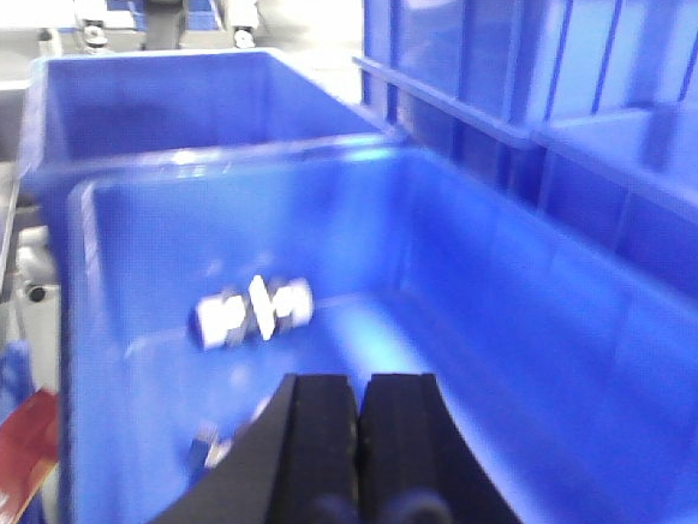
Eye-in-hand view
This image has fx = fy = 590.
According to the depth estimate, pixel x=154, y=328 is 21.1 inches from the camera.
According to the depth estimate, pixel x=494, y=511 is 3.1 inches from the camera.
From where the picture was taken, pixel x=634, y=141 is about 26.4 inches away.
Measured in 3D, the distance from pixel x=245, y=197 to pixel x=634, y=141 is 17.5 inches.
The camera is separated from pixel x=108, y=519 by 8.5 inches.
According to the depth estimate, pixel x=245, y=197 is 20.7 inches from the camera.
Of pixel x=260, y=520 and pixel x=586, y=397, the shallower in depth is pixel x=260, y=520.
